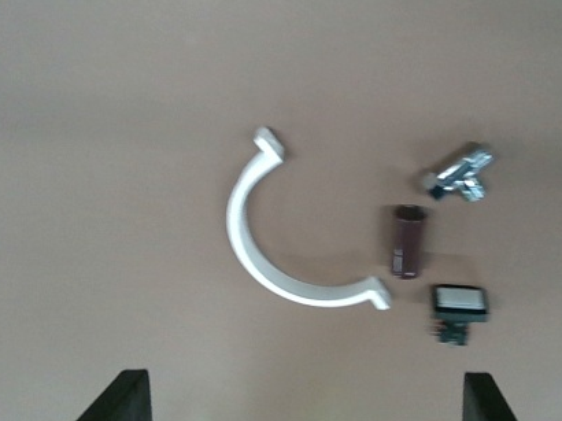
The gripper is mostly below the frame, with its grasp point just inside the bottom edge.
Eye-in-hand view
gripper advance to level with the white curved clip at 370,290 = 0.334 m.
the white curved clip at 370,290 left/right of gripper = Right.
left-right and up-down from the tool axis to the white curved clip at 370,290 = Right: 0.039 m, down: 0.052 m.
